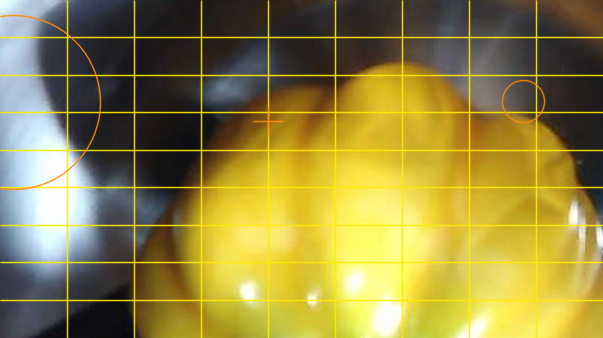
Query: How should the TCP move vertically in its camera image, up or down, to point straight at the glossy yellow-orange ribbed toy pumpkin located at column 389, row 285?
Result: Up.
